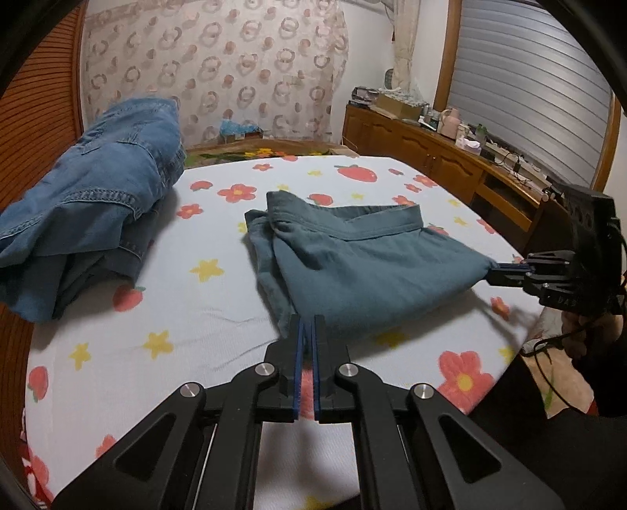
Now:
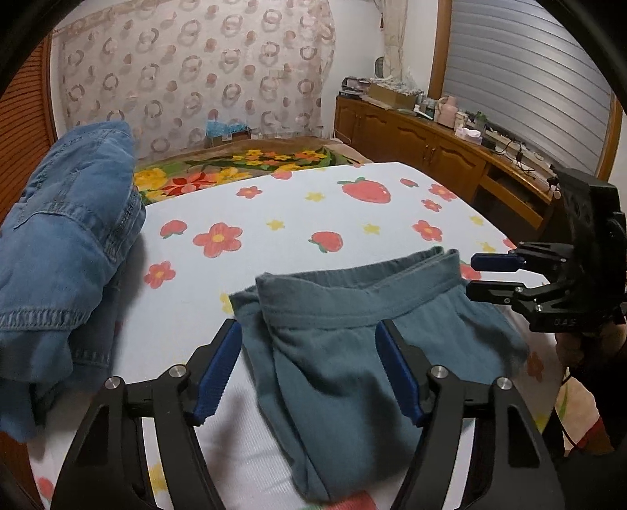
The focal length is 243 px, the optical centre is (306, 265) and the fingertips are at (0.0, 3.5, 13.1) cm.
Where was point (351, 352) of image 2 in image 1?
[329, 246]
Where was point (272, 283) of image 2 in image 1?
[277, 193]
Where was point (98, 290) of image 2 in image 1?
[152, 198]
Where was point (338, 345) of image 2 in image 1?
[319, 240]
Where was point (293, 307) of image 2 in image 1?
[290, 209]
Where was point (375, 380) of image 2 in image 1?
[344, 264]
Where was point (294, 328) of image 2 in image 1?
[289, 222]
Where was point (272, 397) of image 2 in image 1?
[268, 273]
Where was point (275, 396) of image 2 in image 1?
[271, 271]
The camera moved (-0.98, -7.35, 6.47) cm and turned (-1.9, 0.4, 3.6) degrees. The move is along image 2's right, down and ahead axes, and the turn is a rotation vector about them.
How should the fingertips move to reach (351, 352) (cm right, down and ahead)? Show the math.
Same point in image 1: (329, 246)
Lens distortion: small
Without the rotation = (329, 246) rotated by (1.9, -0.4, -3.6) degrees = (326, 237)
Shift in y = 237 - 352 = -115 px
Pixels from centre = 237 - 265 = -28 px
Depth = (focal length * move down - pixels from centre * move ahead) / shift = (243 * (-7.35) - (-28) * 6.47) / (-115) = (-1786.05 - (-181.16)) / (-115) = -1604.89 / (-115) = 14.0 cm
Right of the camera ~ 2.7 cm
Down from the camera ~ 5.3 cm
Offset = (right, down, depth) - fingertips = (2.7, 5.3, 14.0) - (0.0, 3.5, 13.1) = (2.7, 1.8, 0.9) cm
Would closing now pinch that exact spot? no
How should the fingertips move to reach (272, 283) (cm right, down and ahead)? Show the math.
Same point in image 1: (277, 193)
Lens distortion: small
Without the rotation = (277, 193) rotated by (1.9, -0.4, -3.6) degrees = (270, 186)
Shift in y = 186 - 283 = -97 px
Pixels from centre = 186 - 265 = -79 px
Depth = (focal length * move down - pixels from centre * move ahead) / shift = (243 * (-7.35) - (-79) * 6.47) / (-97) = (-1786.05 - (-511.13)) / (-97) = -1274.92 / (-97) = 13.1 cm
Right of the camera = (x - centre x) * depth / focal length = (272 - 306) * 13.1 / 243 = -1.8 cm
Down from the camera = (y - centre y) * depth / focal length = (283 - 265) * 13.1 / 243 = 1.0 cm
Offset = (right, down, depth) - fingertips = (-1.8, 1.0, 13.1) - (0.0, 3.5, 13.1) = (-1.8, -2.5, 0.0) cm
Would closing now pinch that exact spot? no
